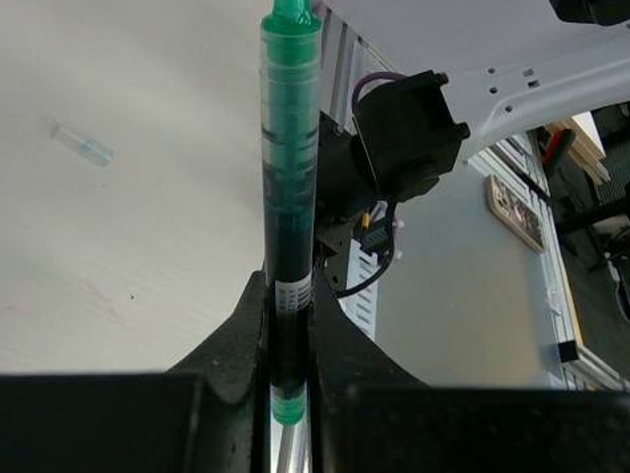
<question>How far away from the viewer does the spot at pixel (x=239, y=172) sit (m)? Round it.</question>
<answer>0.45 metres</answer>
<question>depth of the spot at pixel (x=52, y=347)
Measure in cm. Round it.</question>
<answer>29 centimetres</answer>
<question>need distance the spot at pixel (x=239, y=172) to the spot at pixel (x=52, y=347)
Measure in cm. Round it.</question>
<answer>22 centimetres</answer>
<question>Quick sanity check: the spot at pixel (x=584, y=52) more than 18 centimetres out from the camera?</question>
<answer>yes</answer>
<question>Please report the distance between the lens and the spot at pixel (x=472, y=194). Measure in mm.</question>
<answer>765 millimetres</answer>
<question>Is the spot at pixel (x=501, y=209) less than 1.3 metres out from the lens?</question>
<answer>yes</answer>
